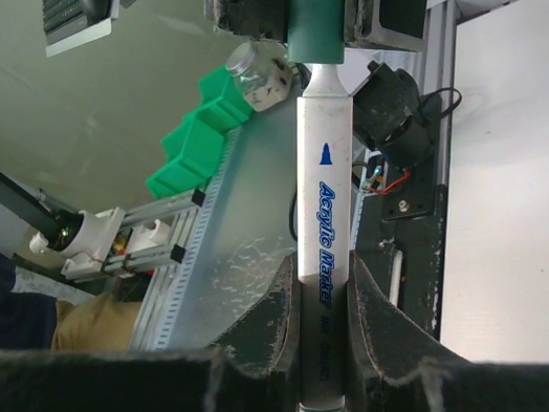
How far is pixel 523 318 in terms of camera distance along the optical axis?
39.6cm

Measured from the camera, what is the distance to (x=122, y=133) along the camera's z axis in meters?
1.848

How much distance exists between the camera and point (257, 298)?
660 millimetres

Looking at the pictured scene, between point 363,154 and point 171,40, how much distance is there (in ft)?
3.543

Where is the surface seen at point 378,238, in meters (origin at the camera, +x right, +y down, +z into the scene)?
(0.133, 0.041, 0.560)

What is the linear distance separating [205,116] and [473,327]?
684 mm

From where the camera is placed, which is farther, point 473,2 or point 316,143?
point 473,2

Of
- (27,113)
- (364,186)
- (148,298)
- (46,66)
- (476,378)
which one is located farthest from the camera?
(27,113)

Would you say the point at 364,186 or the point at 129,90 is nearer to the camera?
the point at 364,186

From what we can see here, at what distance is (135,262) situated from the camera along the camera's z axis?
93.0 cm

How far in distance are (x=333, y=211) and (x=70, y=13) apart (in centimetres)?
86.7

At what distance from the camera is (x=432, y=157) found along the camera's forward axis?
1.838 ft

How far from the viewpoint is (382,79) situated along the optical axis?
485 millimetres

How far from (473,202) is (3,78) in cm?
169.9

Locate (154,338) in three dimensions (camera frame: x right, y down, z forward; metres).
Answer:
(-0.199, 0.223, 0.786)

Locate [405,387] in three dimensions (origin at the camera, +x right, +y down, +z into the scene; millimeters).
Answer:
(12, 17, 41)

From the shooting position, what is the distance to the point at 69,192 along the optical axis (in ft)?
7.062

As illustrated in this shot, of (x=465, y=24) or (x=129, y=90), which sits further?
(x=129, y=90)

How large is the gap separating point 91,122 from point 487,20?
5.085 feet

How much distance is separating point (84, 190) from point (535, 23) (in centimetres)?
197.5

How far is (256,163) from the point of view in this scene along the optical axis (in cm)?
85.5

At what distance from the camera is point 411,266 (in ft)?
1.670

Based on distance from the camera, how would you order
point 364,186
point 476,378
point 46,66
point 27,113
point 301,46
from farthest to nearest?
point 27,113 → point 46,66 → point 364,186 → point 301,46 → point 476,378
